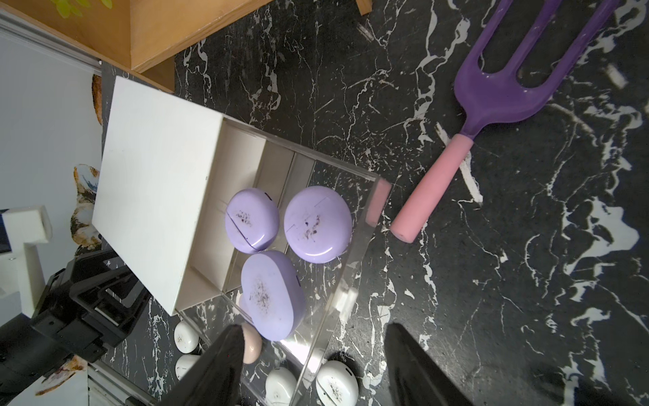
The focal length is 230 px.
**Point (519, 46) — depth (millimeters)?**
192

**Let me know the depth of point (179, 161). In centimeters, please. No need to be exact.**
20

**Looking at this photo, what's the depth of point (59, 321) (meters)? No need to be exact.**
0.21

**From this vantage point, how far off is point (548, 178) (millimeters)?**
187

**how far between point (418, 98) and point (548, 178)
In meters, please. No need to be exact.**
0.13

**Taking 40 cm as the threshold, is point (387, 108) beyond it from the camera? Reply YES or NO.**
NO

